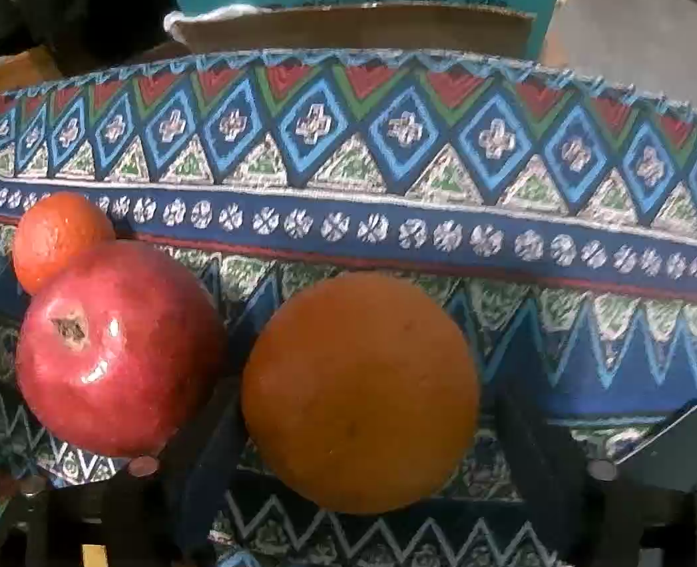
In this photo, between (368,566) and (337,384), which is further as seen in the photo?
(368,566)

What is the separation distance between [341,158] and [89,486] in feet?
0.451

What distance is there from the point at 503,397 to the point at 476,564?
0.066 metres

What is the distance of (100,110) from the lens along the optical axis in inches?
6.97

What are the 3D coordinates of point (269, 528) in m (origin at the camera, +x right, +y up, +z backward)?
(-0.028, -0.085, -0.123)

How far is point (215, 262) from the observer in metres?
0.155

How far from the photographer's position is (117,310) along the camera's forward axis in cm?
9.2

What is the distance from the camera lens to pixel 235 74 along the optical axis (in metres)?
0.166

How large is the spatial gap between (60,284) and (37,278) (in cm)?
4.4

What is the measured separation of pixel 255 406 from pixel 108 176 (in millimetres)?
145

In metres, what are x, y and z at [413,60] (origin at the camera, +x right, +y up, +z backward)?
(0.027, 0.095, -0.156)

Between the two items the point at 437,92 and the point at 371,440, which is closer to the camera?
the point at 371,440

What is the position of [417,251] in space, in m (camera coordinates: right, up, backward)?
(0.025, 0.012, -0.147)

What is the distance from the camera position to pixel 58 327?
0.092 metres

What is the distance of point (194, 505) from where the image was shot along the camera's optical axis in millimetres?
72

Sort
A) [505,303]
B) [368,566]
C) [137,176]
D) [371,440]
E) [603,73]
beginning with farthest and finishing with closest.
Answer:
[603,73]
[137,176]
[505,303]
[368,566]
[371,440]

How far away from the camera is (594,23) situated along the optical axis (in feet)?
2.493

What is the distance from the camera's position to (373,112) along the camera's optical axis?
154 mm

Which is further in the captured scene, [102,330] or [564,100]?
[564,100]

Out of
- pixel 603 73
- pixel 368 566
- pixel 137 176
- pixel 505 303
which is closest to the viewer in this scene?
pixel 368 566

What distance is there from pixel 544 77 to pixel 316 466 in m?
0.172

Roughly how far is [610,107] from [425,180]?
93mm

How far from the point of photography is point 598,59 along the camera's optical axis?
27.73 inches
